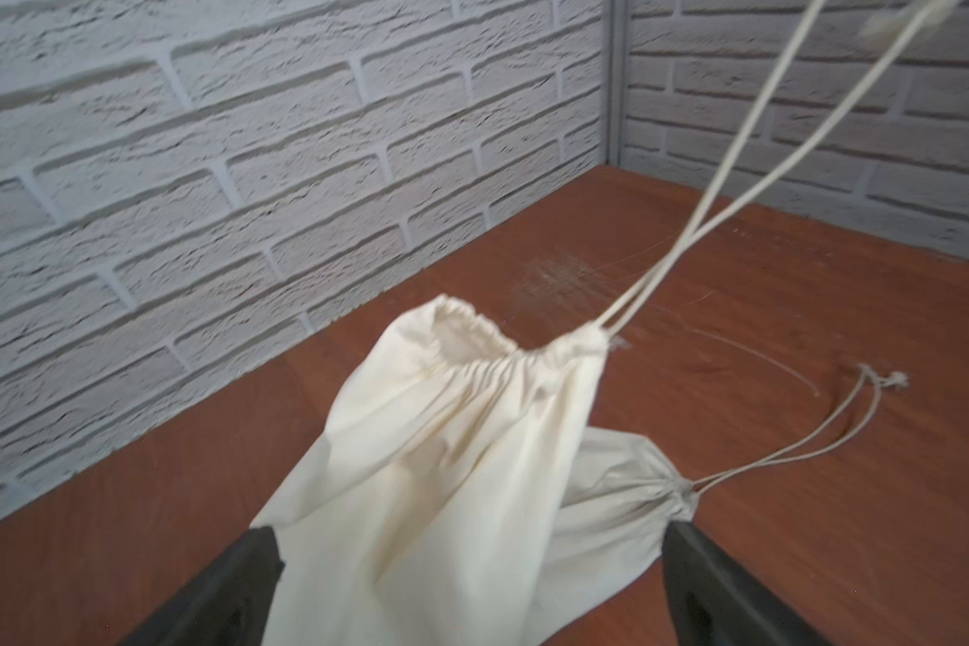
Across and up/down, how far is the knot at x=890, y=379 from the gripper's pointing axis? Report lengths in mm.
Right 341 millimetres and down 110 millimetres

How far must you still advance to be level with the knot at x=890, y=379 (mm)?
208 millimetres

